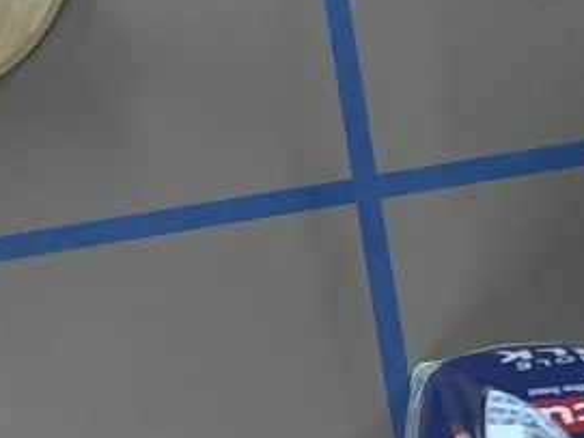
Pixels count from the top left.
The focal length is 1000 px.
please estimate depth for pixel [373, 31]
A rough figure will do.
around 16 inches
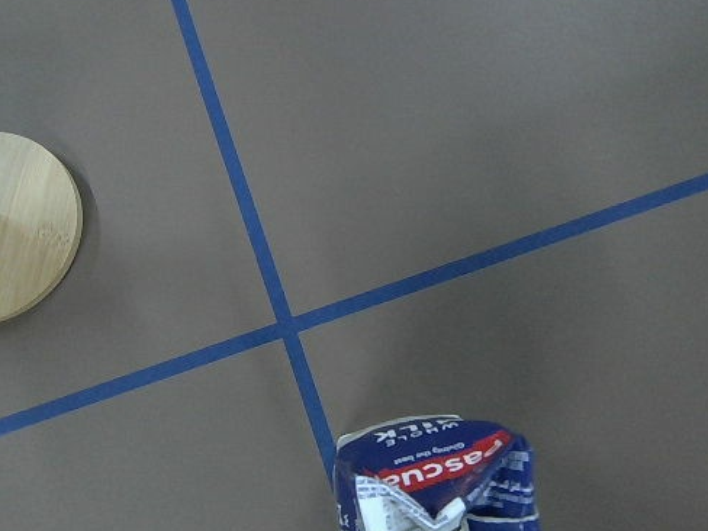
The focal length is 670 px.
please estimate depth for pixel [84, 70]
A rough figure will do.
around 18 inches
